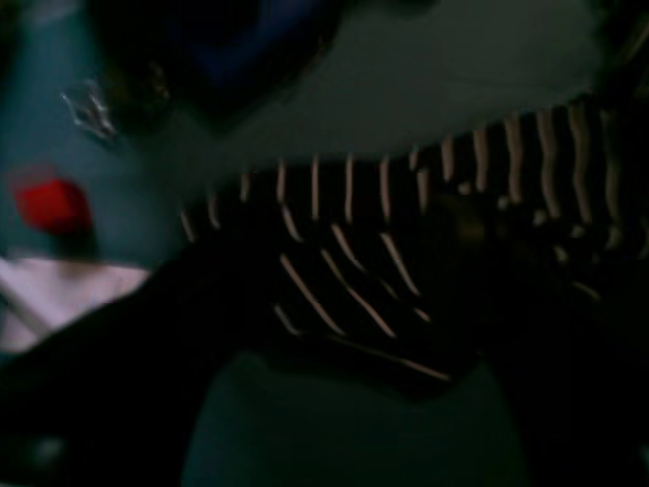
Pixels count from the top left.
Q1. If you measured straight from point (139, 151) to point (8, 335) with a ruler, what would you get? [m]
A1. 0.167 metres

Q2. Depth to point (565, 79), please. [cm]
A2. 31.0 centimetres

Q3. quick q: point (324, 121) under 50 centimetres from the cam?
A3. yes

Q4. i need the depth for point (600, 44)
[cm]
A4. 31.4 centimetres

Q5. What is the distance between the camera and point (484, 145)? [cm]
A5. 27.3 centimetres

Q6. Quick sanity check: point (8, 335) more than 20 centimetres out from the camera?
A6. yes

